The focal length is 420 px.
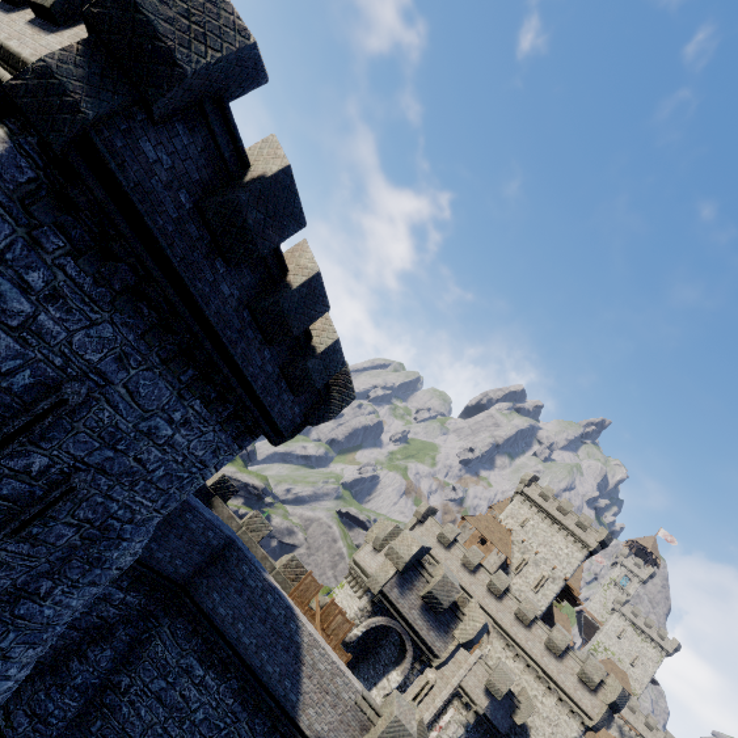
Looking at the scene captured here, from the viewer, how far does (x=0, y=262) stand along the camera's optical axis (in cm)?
609

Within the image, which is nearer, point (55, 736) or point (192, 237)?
point (192, 237)

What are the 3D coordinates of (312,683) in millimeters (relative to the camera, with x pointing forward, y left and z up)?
(17147, 2371, -12883)

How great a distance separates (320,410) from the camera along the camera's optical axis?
45.2ft

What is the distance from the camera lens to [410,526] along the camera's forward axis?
4309 centimetres

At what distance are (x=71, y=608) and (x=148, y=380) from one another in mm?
7127

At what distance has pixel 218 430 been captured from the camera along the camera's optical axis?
11818mm

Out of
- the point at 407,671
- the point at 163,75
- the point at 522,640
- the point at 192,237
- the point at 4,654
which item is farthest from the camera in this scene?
the point at 522,640

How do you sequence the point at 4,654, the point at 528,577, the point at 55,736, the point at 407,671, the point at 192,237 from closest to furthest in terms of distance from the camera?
1. the point at 192,237
2. the point at 4,654
3. the point at 55,736
4. the point at 407,671
5. the point at 528,577

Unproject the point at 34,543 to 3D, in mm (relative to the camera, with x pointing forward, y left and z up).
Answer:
(9467, 7840, -4064)

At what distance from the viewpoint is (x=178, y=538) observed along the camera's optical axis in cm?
1559

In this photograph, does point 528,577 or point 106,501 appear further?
point 528,577

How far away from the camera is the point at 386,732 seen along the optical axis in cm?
1691

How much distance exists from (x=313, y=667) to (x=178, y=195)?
1847 centimetres

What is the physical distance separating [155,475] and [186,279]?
6003 mm

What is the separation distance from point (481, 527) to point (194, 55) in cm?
5490

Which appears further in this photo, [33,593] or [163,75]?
[33,593]

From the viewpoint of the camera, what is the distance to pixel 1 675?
32.8 feet

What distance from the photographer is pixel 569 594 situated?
52169 mm

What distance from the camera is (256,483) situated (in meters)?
75.6

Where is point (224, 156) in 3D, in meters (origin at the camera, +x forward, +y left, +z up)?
(7.03, 2.48, 3.62)

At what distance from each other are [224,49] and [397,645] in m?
28.0

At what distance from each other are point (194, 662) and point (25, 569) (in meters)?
9.98
